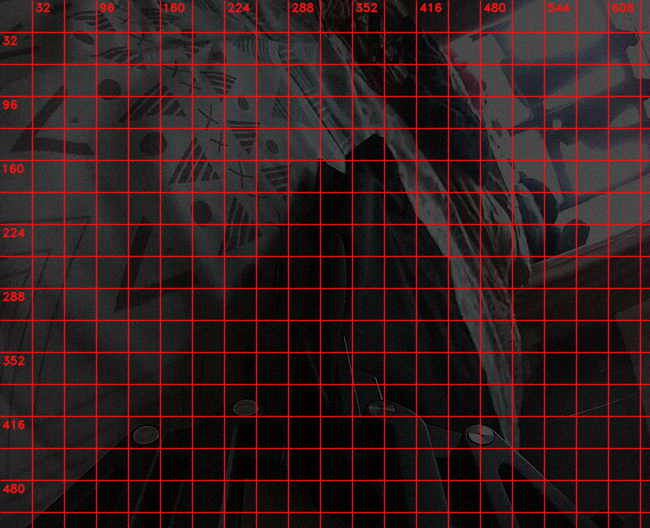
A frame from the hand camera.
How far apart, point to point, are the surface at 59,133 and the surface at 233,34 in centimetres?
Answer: roughly 22.8 cm
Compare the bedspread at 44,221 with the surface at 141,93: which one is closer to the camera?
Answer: the bedspread at 44,221
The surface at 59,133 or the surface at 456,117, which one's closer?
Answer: the surface at 59,133
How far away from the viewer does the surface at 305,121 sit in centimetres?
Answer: roughly 31.3 cm
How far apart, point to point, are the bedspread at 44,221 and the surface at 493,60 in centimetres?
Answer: roughly 238.6 cm
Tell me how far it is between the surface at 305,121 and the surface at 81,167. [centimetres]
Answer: roughly 24.8 cm
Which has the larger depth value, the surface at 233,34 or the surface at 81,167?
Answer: the surface at 233,34
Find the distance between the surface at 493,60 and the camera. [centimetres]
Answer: roughly 163.2 cm
